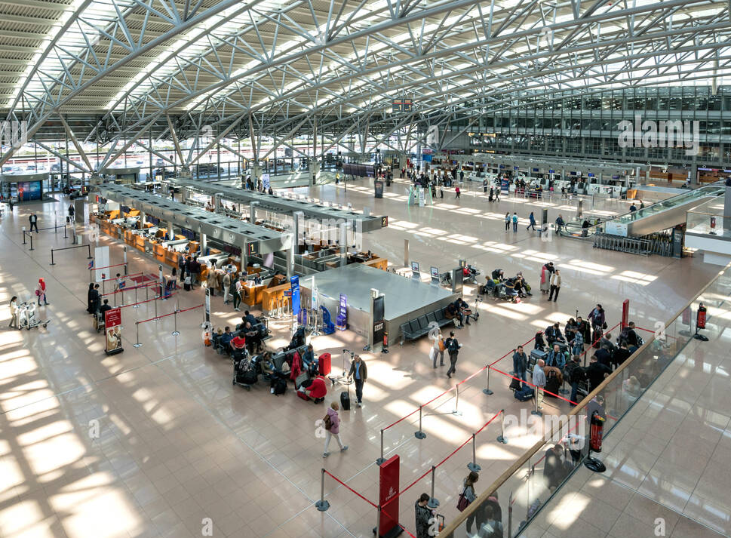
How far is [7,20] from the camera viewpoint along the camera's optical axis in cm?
1992

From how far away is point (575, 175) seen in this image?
5011cm

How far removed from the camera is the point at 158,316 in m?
17.1

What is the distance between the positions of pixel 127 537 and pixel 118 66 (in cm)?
1882

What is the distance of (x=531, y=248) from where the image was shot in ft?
91.8

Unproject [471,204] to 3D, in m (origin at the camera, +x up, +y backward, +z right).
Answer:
(4.71, -42.18, 7.72)

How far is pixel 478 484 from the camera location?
9.54 meters

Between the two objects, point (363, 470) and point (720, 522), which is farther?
point (363, 470)

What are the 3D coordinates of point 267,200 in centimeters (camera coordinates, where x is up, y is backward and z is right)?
(319, -2595, -458)

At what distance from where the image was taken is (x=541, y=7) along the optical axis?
2444 centimetres

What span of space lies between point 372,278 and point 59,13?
15.3 metres

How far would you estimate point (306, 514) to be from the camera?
27.9 ft

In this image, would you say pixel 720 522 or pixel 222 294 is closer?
pixel 720 522

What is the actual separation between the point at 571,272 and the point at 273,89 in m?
28.3

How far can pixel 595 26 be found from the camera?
3094cm

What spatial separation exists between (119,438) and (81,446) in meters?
0.68

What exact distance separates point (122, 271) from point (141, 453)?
14.2 metres

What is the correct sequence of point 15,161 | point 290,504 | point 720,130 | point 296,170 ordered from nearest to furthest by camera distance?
point 290,504 → point 15,161 → point 720,130 → point 296,170

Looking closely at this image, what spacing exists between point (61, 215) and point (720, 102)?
180 feet

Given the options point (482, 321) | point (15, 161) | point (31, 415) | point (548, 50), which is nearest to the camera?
point (31, 415)

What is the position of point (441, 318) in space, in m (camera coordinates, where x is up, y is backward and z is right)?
(-1.50, -17.27, 2.27)

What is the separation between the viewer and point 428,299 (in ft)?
56.7

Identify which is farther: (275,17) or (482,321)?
(275,17)
